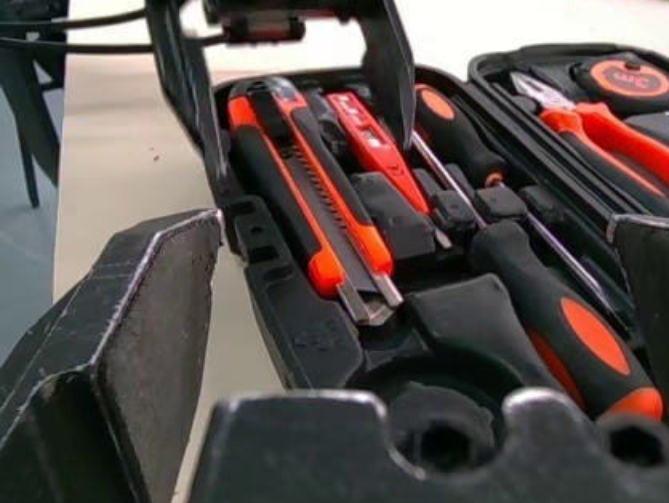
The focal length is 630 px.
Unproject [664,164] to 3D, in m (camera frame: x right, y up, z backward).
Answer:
(0.155, 0.041, -0.284)

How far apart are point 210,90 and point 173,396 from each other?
7.43 inches

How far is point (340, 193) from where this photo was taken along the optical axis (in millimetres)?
245

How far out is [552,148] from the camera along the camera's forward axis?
0.283 m

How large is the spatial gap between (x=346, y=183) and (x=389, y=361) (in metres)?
0.081

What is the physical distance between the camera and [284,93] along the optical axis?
298 millimetres

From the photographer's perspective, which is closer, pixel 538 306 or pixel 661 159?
pixel 538 306

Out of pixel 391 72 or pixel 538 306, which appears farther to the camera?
pixel 391 72

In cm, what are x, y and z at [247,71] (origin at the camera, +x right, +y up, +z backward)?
(-5.5, 11.4, -39.8)

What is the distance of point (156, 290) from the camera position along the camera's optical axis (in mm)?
75

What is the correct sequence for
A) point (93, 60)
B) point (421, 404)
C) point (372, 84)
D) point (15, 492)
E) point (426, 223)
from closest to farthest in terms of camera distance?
point (15, 492), point (421, 404), point (426, 223), point (372, 84), point (93, 60)

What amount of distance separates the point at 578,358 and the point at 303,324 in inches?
3.41

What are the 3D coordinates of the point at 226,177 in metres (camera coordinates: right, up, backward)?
(-0.044, 0.031, -0.260)

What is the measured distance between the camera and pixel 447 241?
9.57 inches

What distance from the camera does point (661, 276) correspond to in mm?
86

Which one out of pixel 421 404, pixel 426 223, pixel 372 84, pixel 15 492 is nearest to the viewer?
pixel 15 492

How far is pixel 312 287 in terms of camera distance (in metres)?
0.217

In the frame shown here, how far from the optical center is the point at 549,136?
29.1 centimetres

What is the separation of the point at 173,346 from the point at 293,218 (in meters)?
0.154

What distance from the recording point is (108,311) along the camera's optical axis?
0.217 feet

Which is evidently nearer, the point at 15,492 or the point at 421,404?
the point at 15,492

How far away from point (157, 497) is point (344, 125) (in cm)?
24.0

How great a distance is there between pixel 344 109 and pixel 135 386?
9.93 inches
